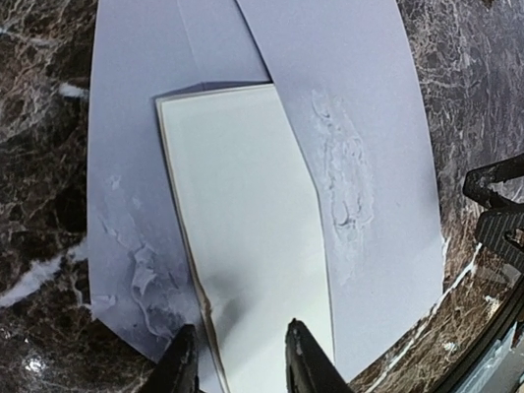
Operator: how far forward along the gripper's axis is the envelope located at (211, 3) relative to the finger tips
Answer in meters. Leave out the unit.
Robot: 0.054
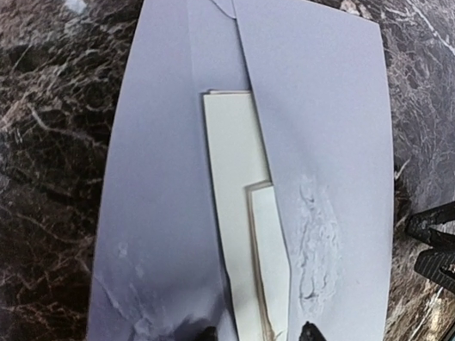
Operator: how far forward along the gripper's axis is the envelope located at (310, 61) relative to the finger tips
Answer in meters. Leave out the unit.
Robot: 0.062
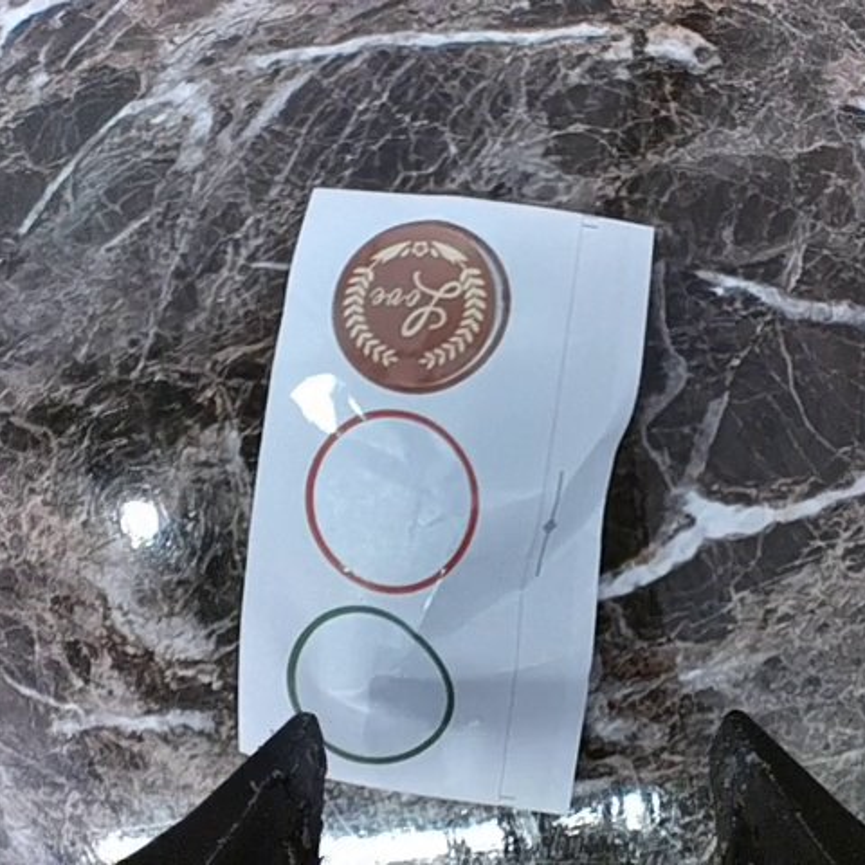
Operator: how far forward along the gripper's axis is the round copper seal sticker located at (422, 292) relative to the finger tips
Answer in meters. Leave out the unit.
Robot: 0.049
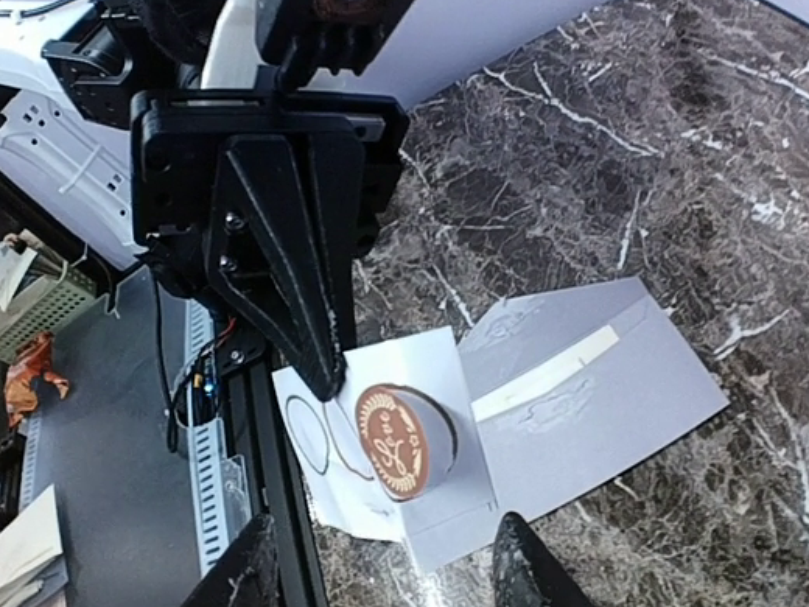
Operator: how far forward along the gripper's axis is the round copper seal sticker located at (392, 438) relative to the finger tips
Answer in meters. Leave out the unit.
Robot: 0.037
